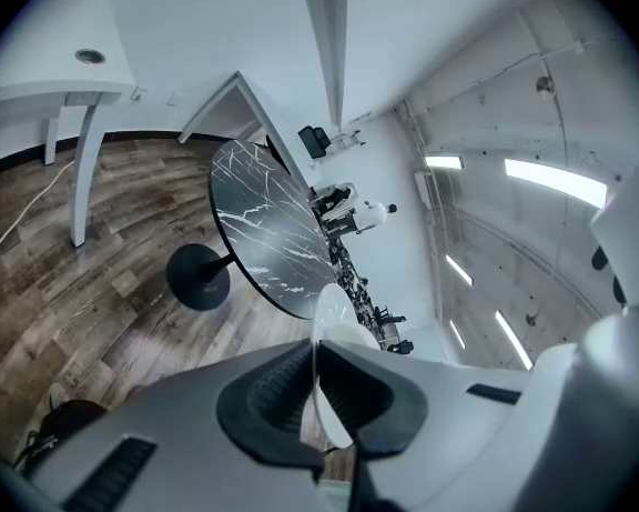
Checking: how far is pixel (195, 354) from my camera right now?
Roughly 67.0 centimeters.
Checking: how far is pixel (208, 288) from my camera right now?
Roughly 90.0 centimeters.
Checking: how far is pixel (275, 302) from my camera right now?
Roughly 40.4 centimeters.
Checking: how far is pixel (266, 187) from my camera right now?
Roughly 59.6 centimeters.
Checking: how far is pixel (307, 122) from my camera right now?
Roughly 246.6 centimeters.
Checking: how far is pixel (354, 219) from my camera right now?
Roughly 367.7 centimeters.
